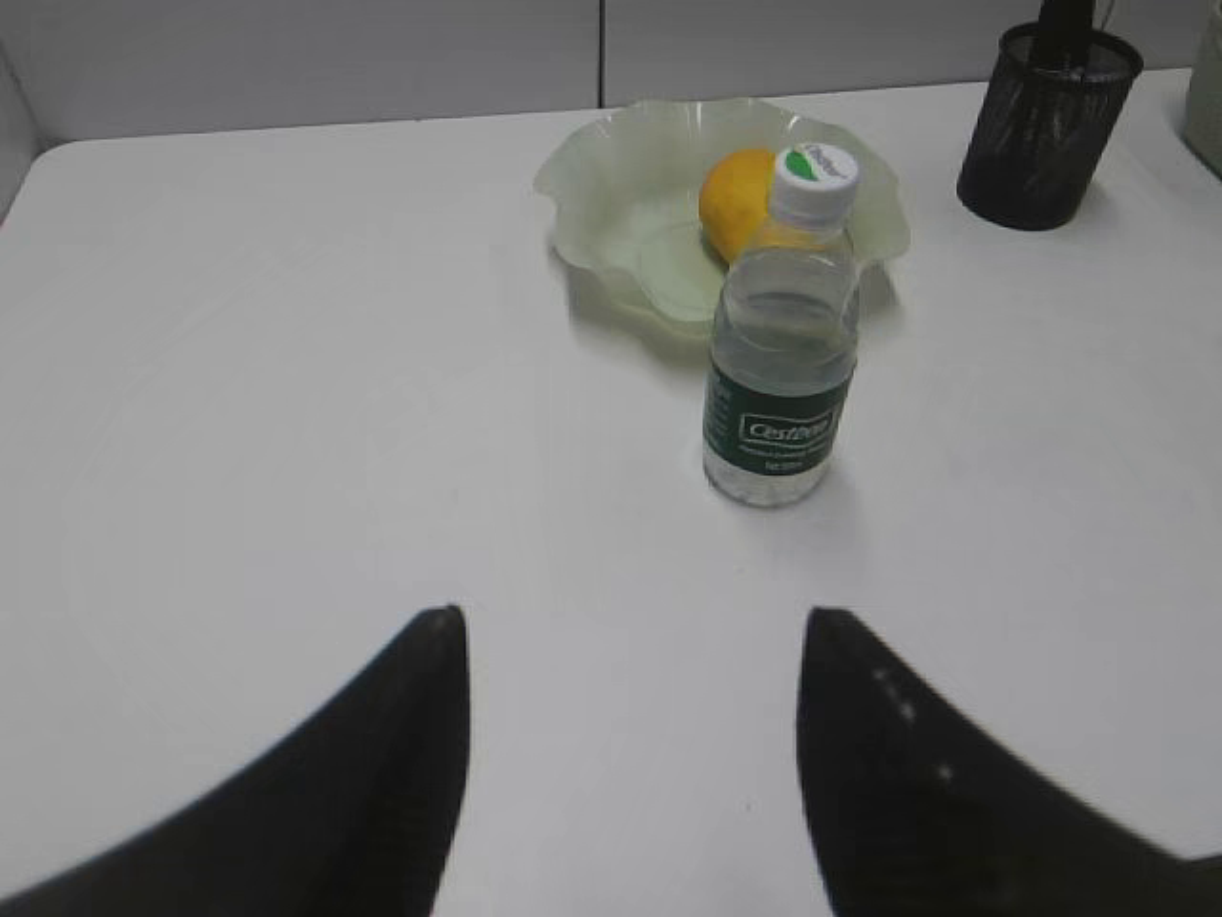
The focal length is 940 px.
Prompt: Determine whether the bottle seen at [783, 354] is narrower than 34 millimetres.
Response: nope

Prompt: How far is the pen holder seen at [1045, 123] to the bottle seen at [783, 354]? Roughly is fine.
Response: 300 millimetres

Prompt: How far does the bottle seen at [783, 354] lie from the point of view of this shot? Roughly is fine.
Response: 377 millimetres

